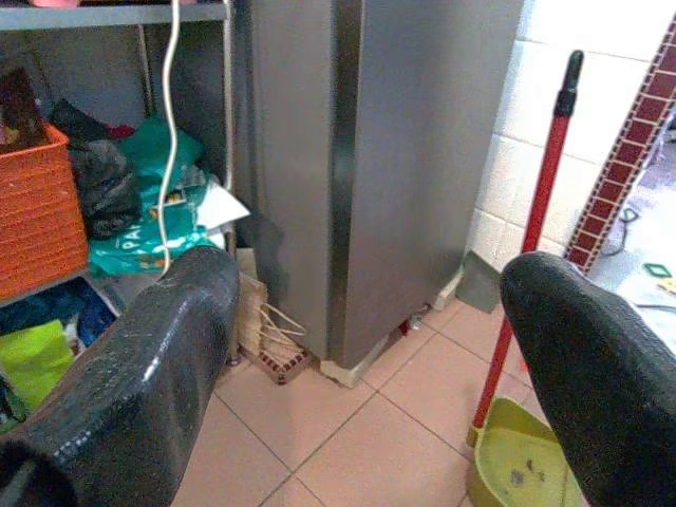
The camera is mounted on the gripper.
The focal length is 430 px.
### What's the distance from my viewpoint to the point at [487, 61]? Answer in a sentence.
In this image, the depth of the point at [487, 61] is roughly 37in.

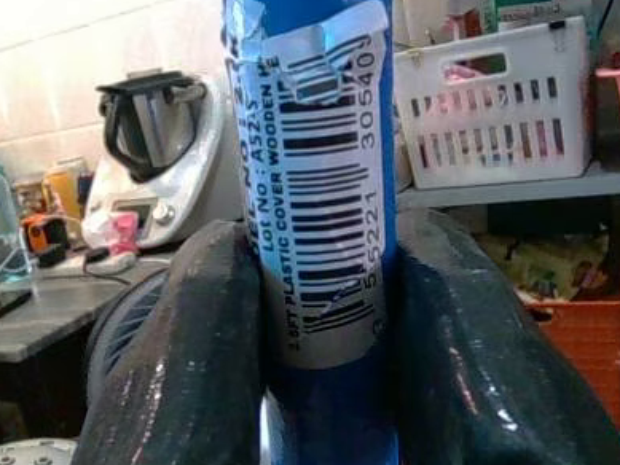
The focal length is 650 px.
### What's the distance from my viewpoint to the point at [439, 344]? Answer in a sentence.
In this image, the depth of the point at [439, 344] is roughly 3in.

